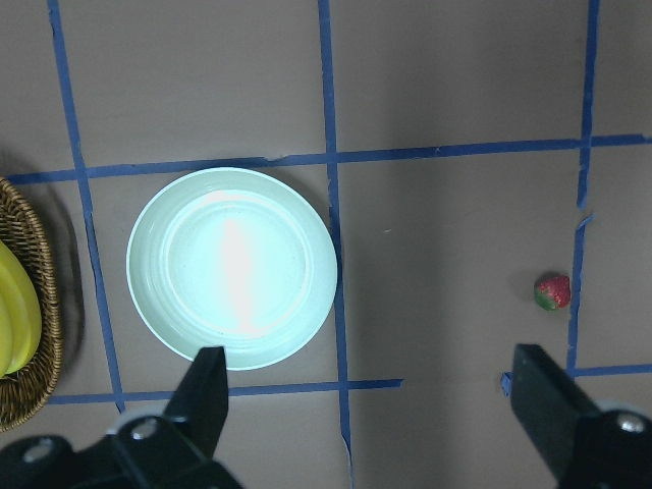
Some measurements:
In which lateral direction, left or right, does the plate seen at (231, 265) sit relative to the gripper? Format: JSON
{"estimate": "left"}
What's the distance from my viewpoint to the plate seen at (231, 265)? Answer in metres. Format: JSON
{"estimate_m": 0.466}
